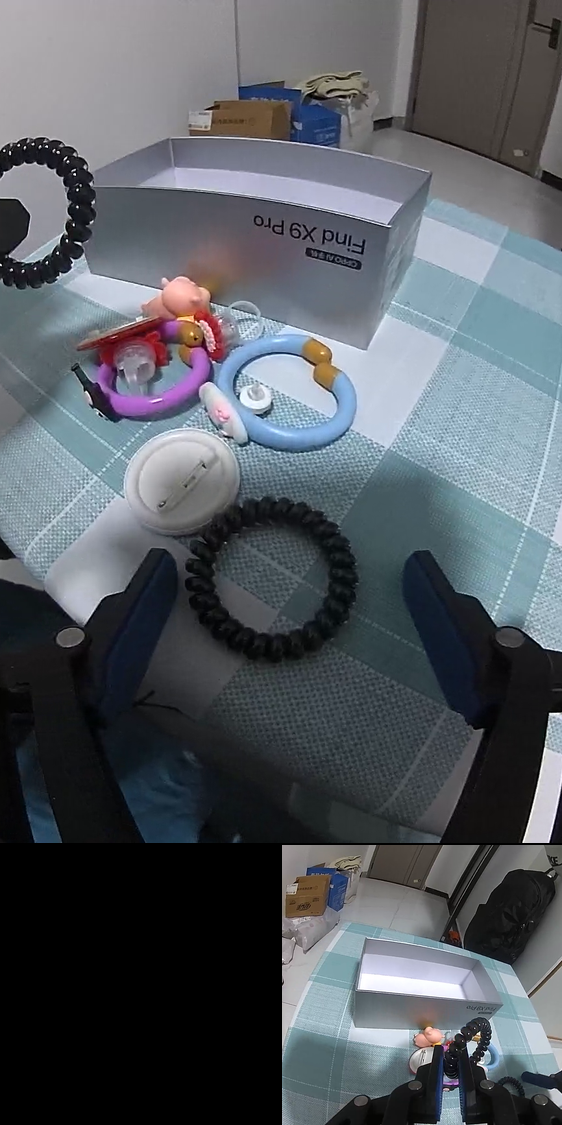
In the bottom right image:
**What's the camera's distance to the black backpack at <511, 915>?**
The black backpack at <511, 915> sits about 48.4 centimetres away.

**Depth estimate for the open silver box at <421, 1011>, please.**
The open silver box at <421, 1011> sits about 19.1 centimetres away.

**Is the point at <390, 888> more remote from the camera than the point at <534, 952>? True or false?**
True.

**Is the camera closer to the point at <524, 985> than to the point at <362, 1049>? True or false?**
False.

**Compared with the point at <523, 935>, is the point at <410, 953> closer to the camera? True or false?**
True.

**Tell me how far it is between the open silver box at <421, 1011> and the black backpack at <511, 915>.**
Approximately 48.6 centimetres.

